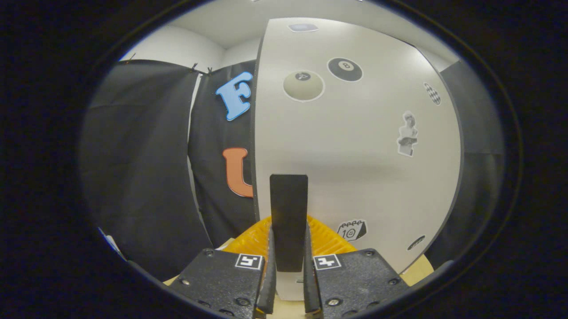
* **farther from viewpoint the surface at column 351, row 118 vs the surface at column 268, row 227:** The surface at column 351, row 118
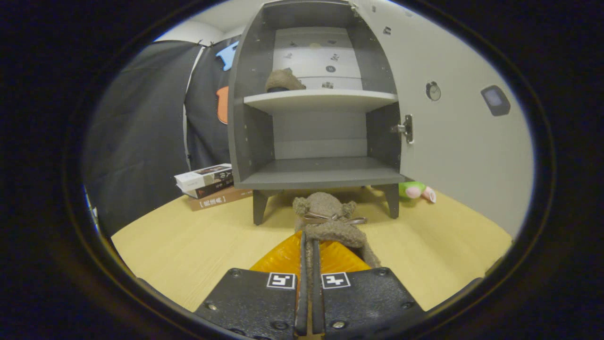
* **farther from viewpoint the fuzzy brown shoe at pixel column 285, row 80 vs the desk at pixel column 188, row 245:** The fuzzy brown shoe
